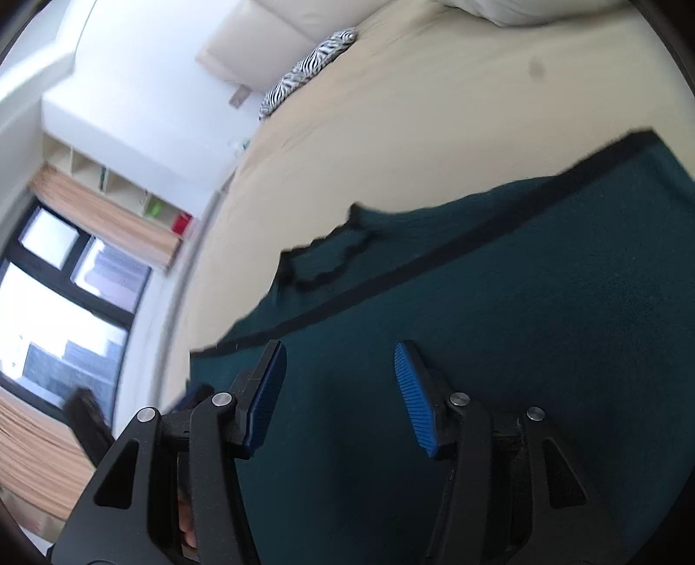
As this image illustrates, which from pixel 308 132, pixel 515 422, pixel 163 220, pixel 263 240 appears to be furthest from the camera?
pixel 163 220

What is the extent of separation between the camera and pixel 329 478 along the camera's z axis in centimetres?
13.6

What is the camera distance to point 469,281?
133mm

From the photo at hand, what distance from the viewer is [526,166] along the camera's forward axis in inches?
5.47

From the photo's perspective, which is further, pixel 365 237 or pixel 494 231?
pixel 365 237

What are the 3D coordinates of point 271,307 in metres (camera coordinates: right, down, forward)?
(-0.071, 0.023, 0.263)

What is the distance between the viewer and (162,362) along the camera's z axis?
1.094 metres

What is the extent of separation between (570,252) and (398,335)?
106 mm

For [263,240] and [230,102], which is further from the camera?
[230,102]

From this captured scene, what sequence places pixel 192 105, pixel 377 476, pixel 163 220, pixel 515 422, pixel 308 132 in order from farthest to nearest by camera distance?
pixel 163 220, pixel 192 105, pixel 308 132, pixel 377 476, pixel 515 422

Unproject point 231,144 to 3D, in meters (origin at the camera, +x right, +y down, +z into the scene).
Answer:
(-0.820, -1.027, 1.690)

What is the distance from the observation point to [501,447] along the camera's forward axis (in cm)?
6.2

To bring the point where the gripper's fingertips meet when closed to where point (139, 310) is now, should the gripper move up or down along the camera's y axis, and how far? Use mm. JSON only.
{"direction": "down", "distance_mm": 197}

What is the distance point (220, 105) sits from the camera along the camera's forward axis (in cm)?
146.5

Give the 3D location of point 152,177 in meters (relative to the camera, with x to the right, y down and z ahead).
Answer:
(-1.412, -0.792, 1.541)

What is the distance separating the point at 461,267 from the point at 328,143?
0.341 meters

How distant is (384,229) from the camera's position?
19.4 centimetres

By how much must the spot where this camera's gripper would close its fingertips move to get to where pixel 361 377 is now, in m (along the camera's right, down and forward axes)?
(0.010, 0.019, 0.028)

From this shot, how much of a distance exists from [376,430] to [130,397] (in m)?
2.176

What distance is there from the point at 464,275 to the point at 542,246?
0.046 metres

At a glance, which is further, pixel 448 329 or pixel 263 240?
pixel 263 240

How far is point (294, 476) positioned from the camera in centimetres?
15.1

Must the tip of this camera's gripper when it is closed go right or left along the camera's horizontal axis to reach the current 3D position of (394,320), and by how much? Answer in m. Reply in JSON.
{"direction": "right", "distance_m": 0.029}

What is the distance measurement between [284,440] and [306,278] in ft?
0.447

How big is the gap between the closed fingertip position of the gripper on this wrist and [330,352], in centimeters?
5.4

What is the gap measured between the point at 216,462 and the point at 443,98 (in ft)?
1.100

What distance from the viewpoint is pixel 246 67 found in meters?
1.161
